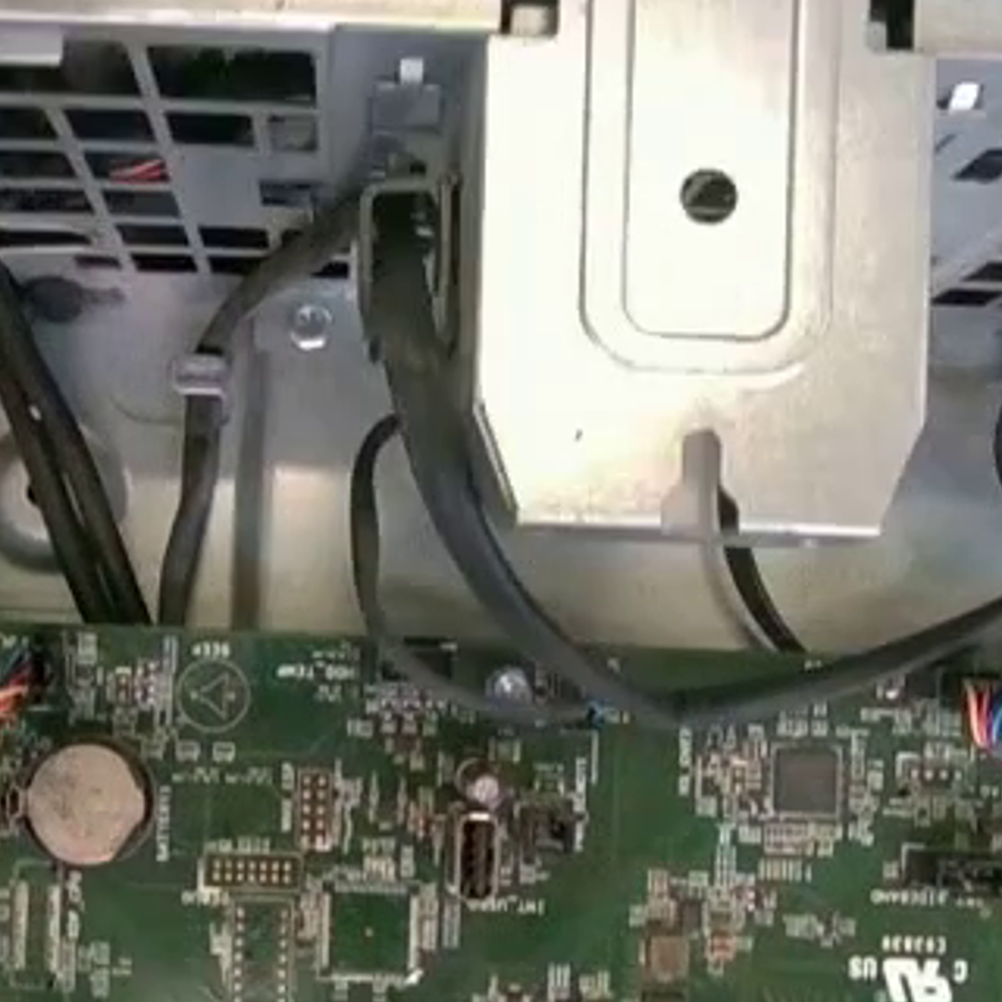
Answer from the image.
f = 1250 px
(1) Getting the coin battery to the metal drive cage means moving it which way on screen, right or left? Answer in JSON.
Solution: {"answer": "right"}
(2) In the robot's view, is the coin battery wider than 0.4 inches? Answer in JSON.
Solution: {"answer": true}
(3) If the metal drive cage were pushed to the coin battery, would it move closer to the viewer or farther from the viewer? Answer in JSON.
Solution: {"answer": "farther"}
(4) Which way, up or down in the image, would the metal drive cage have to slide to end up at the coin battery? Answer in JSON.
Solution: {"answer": "down"}
